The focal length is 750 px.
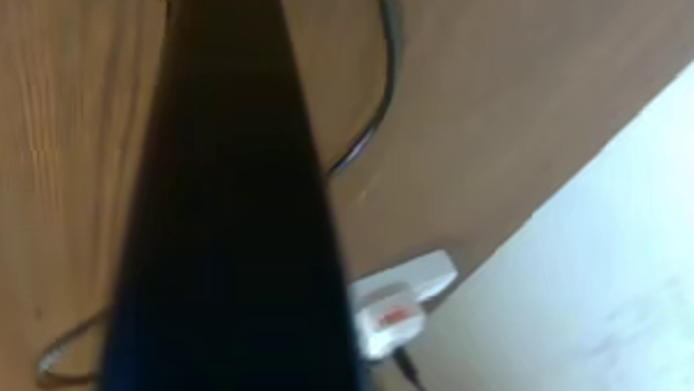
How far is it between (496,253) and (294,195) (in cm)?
75.3

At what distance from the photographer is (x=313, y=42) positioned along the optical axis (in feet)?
0.976

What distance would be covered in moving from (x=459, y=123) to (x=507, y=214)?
0.823ft

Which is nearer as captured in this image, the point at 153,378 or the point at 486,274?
the point at 153,378

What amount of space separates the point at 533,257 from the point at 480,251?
1.93 inches

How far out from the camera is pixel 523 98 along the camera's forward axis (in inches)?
18.19

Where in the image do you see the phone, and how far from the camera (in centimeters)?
[234,318], 4.7 centimeters

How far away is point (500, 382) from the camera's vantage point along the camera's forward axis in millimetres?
850

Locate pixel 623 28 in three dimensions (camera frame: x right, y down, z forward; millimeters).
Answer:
(147, -89, 443)

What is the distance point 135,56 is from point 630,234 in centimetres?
49.7

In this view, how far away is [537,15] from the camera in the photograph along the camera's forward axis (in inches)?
14.80

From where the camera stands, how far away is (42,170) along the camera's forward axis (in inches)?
10.79

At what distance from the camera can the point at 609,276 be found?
671 mm

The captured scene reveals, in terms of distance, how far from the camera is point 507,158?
1.774 feet

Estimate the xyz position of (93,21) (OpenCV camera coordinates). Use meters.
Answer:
(-0.077, -0.053, 0.225)

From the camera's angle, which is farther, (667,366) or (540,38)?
(667,366)

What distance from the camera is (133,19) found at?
233 millimetres

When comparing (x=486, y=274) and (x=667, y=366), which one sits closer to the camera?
(x=667, y=366)
